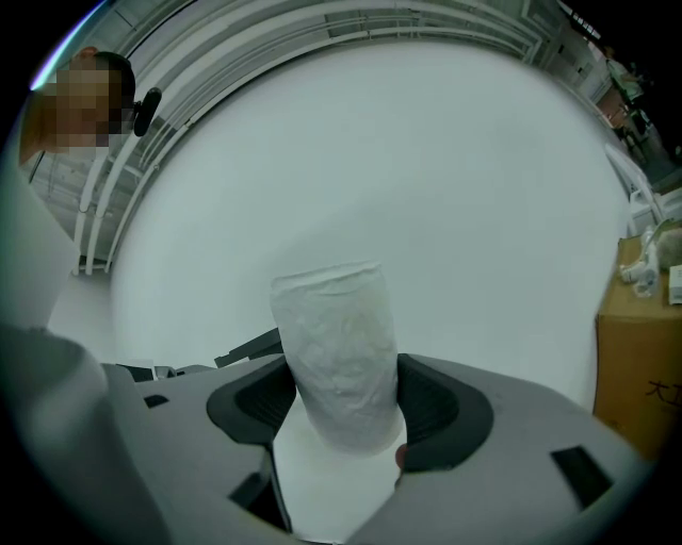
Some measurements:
Depth of pixel column 435, row 165 from the viewer?
=> around 29.6 centimeters
Estimate the depth separation of pixel column 290, row 131 relative to pixel column 391, row 246.
=> around 10.6 centimeters
What's the distance between pixel column 337, row 148 and pixel column 377, row 211?
=> around 21.5 centimeters
